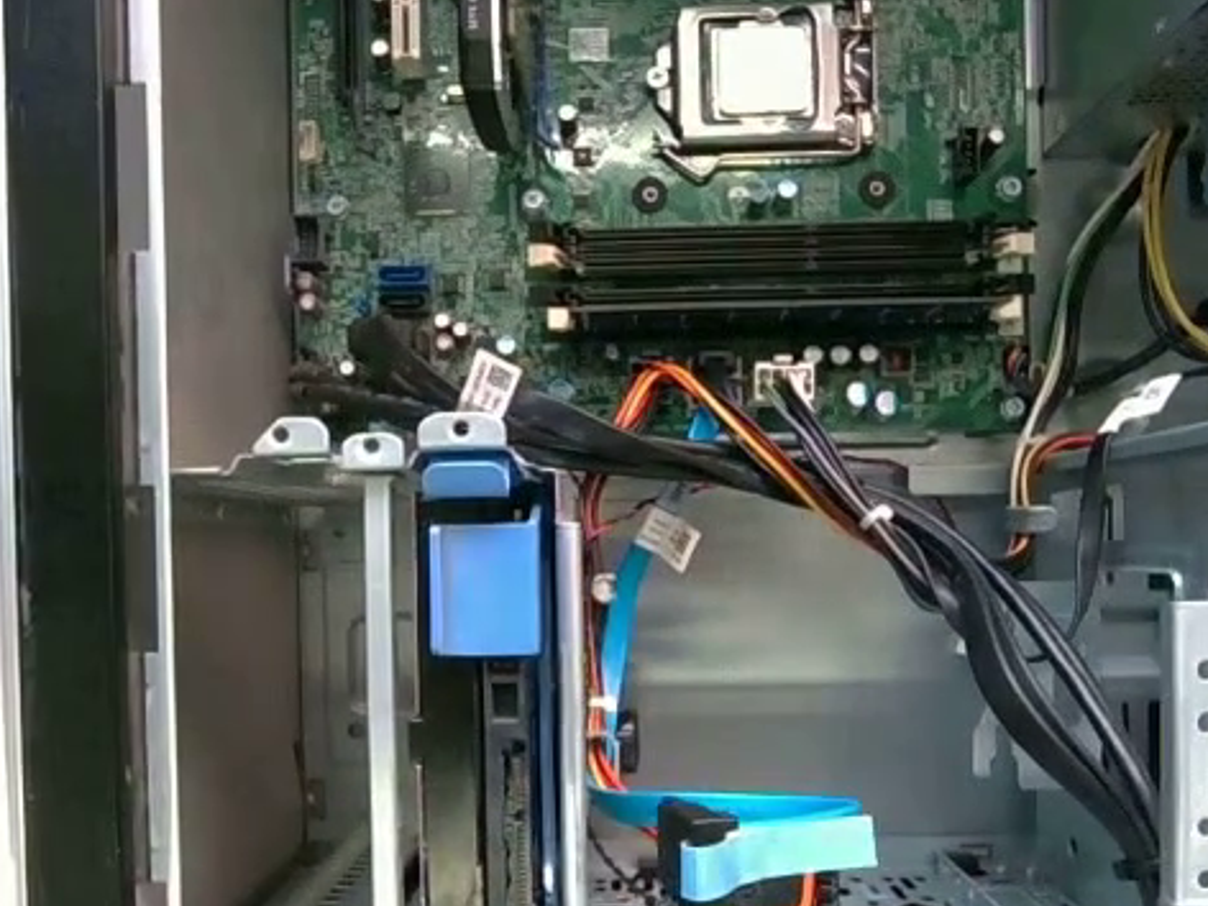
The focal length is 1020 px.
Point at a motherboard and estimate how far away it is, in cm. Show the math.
Position in the image: (589, 162)
Edges: (295, 190), (1030, 190)
Apparent size = 1030 - 295 = 735 px
True size: about 24.3 cm
Depth = focal length * true size / apparent size = 1020 * 24.3 / 735 = 33.7 cm
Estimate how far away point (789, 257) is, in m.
0.327
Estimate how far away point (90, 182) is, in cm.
18.4
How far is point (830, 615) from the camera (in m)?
0.353
